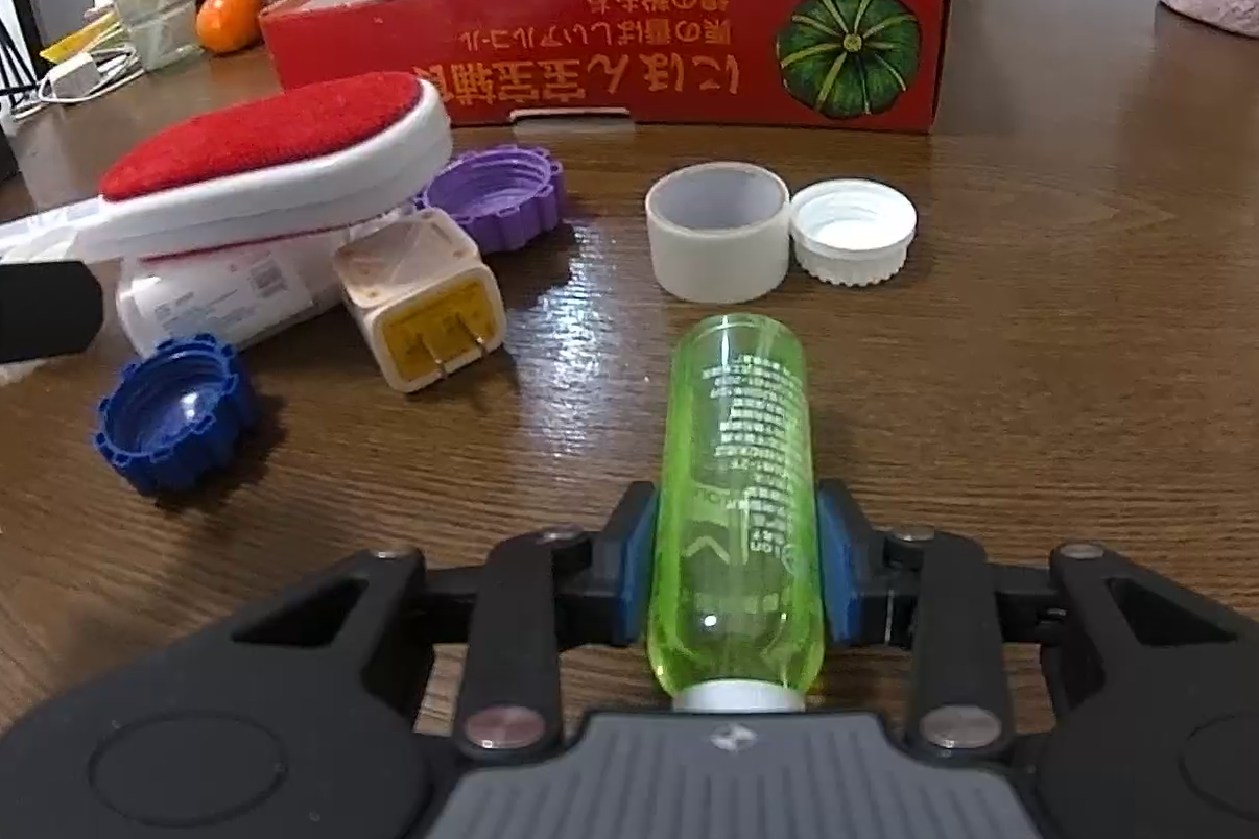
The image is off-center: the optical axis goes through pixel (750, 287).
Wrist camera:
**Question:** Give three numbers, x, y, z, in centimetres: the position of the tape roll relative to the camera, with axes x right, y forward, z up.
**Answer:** (-0.4, 25.3, 3.8)

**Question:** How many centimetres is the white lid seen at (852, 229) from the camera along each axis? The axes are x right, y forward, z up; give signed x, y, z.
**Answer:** (3.6, 24.1, 2.8)

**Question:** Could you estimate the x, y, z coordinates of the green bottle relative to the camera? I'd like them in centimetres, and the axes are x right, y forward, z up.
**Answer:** (0.0, 10.7, -4.7)

